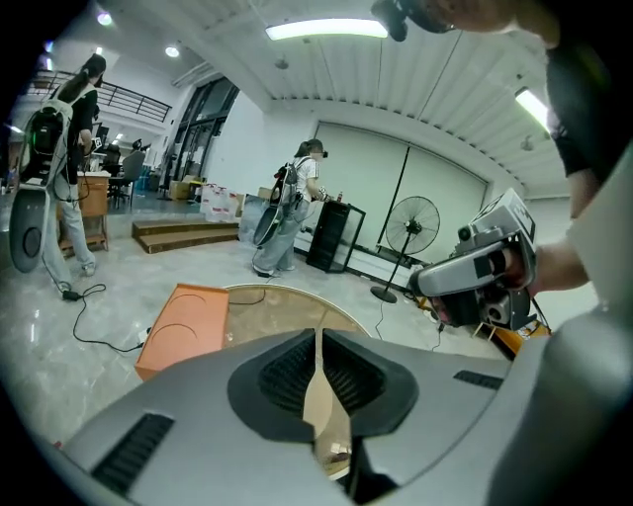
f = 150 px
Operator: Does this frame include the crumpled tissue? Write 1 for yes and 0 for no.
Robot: 0
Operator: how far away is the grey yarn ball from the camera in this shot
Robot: The camera can't see the grey yarn ball from here.
